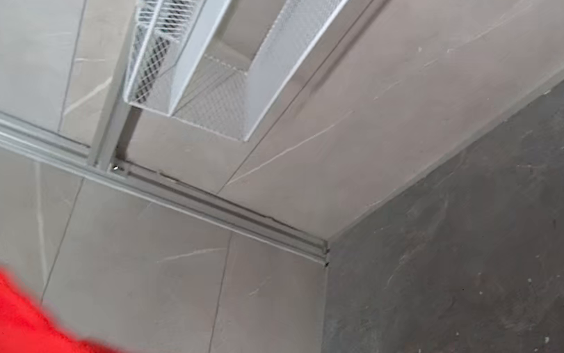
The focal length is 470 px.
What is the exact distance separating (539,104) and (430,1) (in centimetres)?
17.8

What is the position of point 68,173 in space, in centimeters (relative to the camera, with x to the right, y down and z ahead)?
(-32.6, 0.6, 88.0)

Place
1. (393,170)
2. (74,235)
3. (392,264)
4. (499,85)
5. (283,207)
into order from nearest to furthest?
1. (499,85)
2. (392,264)
3. (393,170)
4. (74,235)
5. (283,207)

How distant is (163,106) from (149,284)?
380 mm

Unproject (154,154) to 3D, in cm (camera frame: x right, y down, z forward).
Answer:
(-19.5, -2.4, 86.5)

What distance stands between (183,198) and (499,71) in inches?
22.94

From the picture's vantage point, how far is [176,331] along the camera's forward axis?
0.830m

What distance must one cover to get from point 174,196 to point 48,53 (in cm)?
27.9

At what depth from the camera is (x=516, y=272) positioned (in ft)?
1.593

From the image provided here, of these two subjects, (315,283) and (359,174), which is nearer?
(359,174)

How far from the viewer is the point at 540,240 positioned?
471mm

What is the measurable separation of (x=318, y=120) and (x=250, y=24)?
0.523 ft

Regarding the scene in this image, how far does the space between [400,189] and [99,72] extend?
1.500 feet

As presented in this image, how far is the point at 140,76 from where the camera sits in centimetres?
54.1

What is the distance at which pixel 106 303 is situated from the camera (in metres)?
0.810

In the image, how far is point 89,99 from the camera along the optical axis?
2.574ft

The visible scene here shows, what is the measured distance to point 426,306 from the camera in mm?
609

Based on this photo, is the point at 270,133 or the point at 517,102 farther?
the point at 270,133

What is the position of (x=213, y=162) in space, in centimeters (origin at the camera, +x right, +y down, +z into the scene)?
(-10.4, -1.5, 85.5)

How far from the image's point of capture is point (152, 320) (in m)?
0.825

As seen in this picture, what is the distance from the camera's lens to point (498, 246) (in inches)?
20.62

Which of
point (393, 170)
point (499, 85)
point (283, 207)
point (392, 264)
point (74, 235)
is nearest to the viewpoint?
point (499, 85)

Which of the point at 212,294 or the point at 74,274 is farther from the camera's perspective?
the point at 212,294
